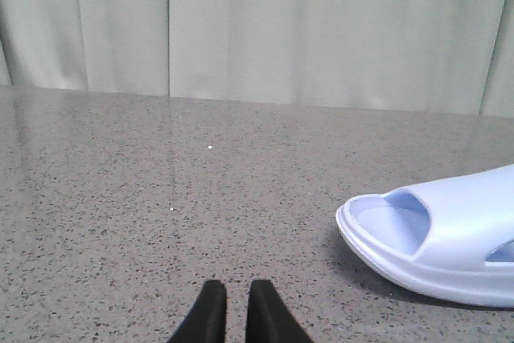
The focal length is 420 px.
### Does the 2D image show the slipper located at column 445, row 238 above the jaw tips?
yes

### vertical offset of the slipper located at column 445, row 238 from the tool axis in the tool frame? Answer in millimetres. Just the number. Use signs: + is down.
33

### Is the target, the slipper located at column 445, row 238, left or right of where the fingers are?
right

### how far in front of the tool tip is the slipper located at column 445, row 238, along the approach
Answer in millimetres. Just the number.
107

